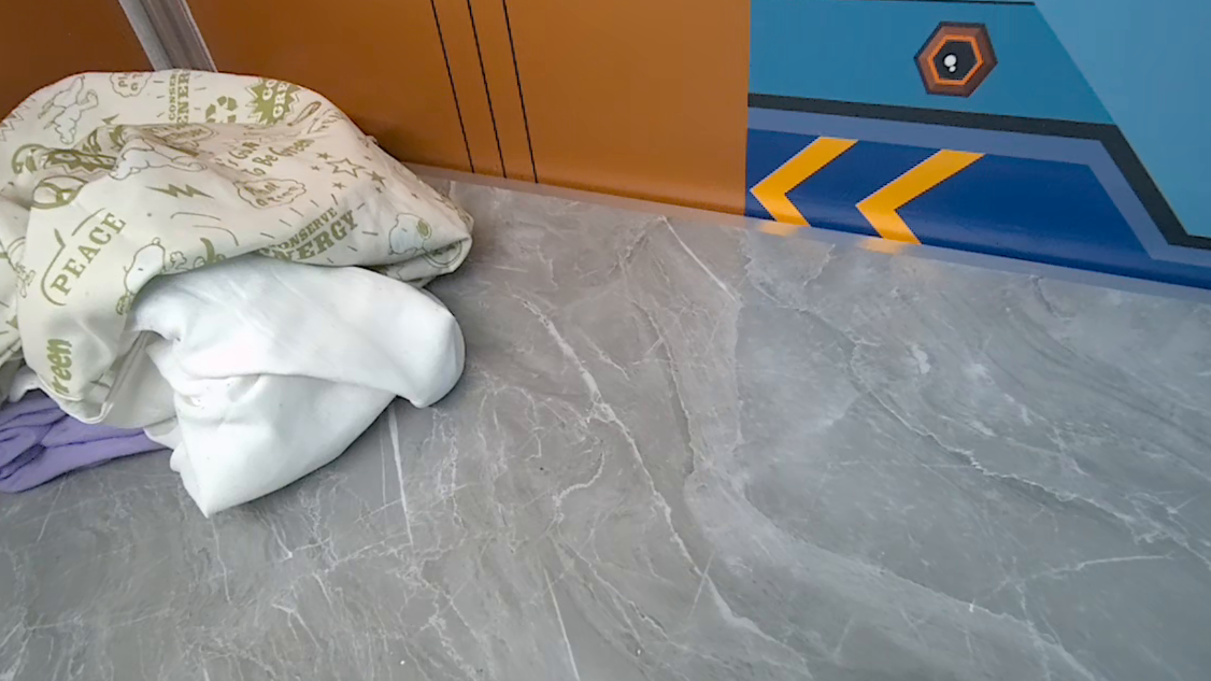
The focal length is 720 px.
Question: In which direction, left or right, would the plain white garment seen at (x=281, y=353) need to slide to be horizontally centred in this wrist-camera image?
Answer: Right

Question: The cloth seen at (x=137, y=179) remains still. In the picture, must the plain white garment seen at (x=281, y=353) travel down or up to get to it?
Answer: Up

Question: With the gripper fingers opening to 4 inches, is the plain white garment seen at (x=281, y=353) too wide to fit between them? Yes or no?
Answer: Yes

